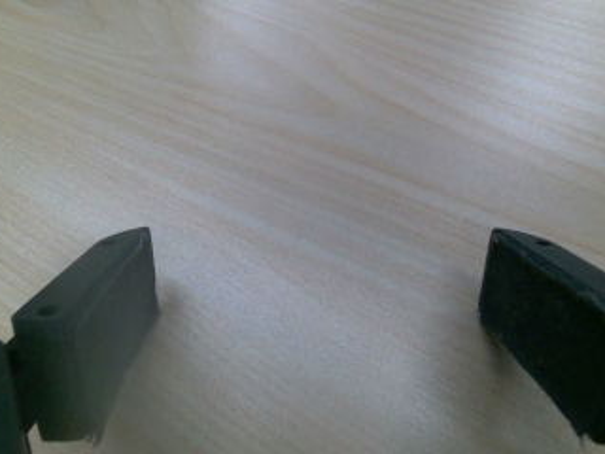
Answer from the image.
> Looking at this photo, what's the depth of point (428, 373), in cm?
Maybe 10.0 cm.
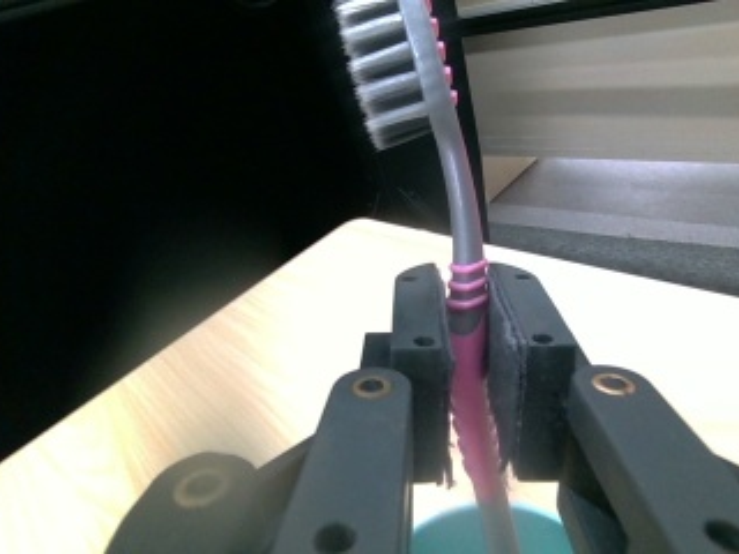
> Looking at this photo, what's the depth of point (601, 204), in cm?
Maybe 171.6 cm.
